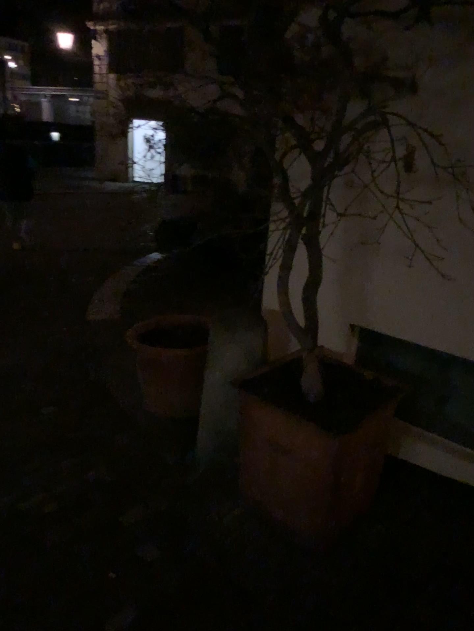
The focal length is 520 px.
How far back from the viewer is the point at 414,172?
1735 millimetres

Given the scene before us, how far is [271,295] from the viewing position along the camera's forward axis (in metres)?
2.58

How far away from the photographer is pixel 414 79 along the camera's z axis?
1914 mm

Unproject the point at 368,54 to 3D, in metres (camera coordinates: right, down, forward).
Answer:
(0.46, -0.88, 1.80)

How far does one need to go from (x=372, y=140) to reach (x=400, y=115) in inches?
11.3

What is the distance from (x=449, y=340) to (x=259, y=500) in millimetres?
995

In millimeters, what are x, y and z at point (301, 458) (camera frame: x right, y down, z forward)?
(228, 526, 1821)

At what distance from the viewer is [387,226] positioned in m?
2.03

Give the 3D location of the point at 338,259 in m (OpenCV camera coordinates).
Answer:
(0.45, -0.22, 2.31)

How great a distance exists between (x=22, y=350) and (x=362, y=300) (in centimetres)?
269

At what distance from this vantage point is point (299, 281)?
8.35 ft

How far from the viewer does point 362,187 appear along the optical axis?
148cm

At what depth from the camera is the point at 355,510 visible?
2.07 metres

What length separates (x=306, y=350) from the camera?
74.0 inches

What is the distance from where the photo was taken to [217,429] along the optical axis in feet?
7.70
